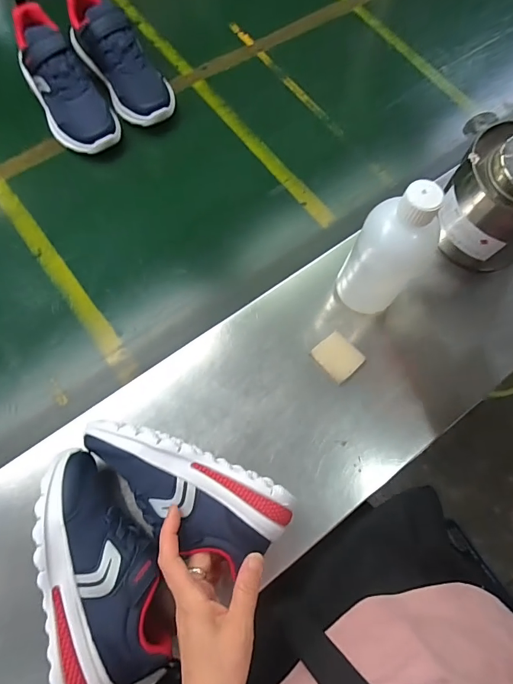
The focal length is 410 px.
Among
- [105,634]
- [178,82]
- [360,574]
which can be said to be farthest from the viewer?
[178,82]

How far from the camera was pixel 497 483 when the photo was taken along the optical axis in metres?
1.189

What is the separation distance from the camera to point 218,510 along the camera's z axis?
36.2cm

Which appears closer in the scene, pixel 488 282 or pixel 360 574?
pixel 360 574

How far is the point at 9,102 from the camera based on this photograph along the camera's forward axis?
2.330ft

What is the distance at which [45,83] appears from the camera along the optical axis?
58.5 centimetres

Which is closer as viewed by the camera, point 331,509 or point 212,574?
point 212,574

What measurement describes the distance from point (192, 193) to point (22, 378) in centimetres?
35.0

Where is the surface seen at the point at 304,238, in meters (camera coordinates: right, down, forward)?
(0.068, -0.146, 0.593)

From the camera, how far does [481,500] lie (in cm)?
117.8

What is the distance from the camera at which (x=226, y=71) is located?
70.5 cm

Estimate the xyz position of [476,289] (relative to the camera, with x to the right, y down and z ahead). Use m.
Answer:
(0.302, -0.071, 0.569)

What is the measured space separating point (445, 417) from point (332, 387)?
14.1 cm

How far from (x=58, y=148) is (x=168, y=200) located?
0.187 meters

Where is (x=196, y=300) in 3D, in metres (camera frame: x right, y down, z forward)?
(-0.082, -0.055, 0.555)

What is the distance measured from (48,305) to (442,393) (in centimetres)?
51.4

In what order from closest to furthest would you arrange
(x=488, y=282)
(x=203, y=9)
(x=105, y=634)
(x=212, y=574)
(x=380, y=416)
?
(x=105, y=634), (x=212, y=574), (x=380, y=416), (x=488, y=282), (x=203, y=9)

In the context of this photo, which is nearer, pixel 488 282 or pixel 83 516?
pixel 83 516

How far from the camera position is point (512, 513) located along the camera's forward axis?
1153 mm

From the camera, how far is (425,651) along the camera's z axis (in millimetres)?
334

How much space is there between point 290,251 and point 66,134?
365 millimetres

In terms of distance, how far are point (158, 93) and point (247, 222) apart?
23.3 centimetres

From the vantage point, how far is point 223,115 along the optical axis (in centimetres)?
66.5
